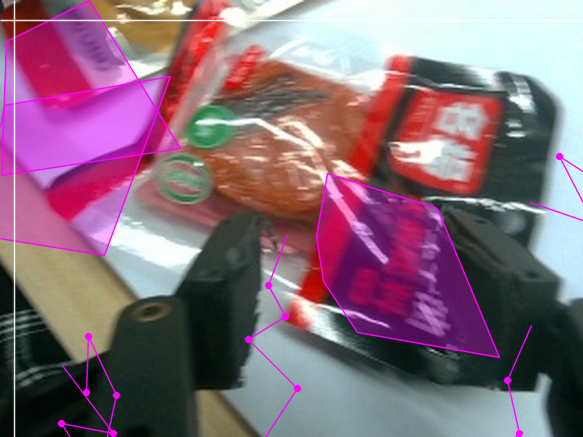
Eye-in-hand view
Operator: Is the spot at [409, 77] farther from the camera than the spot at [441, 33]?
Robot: no
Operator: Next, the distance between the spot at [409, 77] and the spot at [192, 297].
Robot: Estimated: 124 millimeters.
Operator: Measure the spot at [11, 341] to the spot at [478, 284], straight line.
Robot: Roughly 219 millimeters.
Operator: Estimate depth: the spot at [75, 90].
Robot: Close to 167 millimeters.
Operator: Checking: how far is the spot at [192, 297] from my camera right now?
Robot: 70 millimeters, roughly.
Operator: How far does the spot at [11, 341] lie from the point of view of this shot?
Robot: Approximately 201 millimeters.
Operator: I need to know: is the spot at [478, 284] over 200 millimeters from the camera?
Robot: no
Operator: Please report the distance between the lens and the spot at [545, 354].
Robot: I'd say 68 millimeters.
